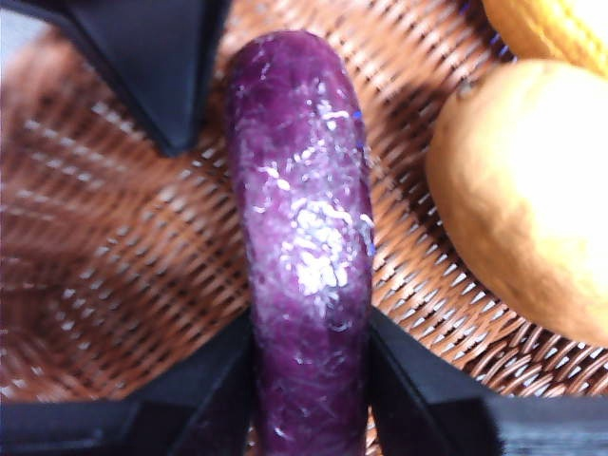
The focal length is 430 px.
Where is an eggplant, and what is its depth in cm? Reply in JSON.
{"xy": [294, 123], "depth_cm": 8.4}
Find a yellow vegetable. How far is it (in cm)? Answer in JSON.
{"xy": [518, 156], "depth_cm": 12.1}
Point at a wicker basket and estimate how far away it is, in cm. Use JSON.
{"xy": [123, 271], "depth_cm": 17.1}
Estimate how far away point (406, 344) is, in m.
0.100
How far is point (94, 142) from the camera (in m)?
0.144
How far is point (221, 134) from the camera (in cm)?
16.7
